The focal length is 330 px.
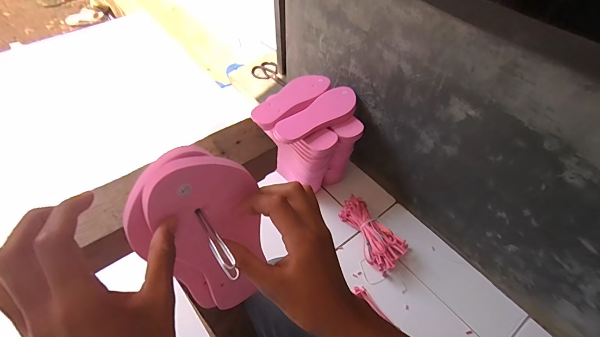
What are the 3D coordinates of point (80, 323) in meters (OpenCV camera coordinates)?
(-0.124, 0.088, 0.185)

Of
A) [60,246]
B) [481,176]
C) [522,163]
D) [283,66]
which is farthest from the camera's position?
[283,66]

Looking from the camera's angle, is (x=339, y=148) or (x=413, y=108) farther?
(x=339, y=148)

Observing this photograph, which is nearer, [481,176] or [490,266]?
[481,176]

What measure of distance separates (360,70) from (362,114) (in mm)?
121

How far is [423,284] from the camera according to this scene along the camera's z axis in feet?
2.593

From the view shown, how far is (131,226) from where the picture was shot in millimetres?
257

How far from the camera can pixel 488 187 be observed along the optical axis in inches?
26.85

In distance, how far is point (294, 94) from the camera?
873 mm

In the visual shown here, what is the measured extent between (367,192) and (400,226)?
13.4 cm

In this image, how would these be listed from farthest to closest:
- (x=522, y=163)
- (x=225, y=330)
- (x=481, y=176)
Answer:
1. (x=481, y=176)
2. (x=522, y=163)
3. (x=225, y=330)

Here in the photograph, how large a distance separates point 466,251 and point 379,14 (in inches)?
23.62

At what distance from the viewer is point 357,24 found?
0.765 metres

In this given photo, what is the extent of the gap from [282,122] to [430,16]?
15.23 inches

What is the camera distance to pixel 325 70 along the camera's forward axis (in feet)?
3.085

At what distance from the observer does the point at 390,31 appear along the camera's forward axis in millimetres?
699

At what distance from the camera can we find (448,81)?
64.1 centimetres

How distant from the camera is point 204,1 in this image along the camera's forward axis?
1.862m

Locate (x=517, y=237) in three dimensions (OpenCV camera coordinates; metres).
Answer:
(0.451, 0.143, 0.677)

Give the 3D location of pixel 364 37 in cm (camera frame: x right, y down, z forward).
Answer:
(15.2, -30.7, 76.6)

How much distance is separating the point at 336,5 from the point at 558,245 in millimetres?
691

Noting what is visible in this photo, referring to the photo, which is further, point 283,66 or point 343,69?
point 283,66

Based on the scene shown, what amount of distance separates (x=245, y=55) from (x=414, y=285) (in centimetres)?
122.2
